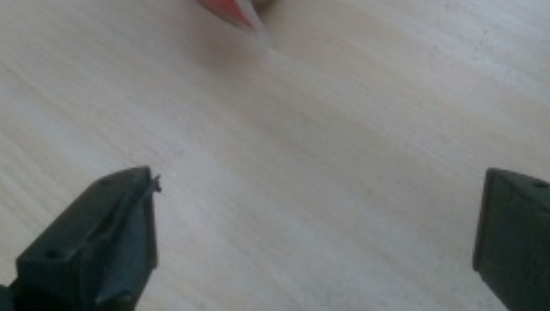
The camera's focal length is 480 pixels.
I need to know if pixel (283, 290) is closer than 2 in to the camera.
no

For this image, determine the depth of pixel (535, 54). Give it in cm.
about 20.4 cm

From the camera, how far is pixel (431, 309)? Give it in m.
about 0.143 m

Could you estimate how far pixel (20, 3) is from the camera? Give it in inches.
about 8.4 in

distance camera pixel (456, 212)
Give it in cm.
about 16.1 cm

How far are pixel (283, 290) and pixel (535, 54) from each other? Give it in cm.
about 14.8 cm

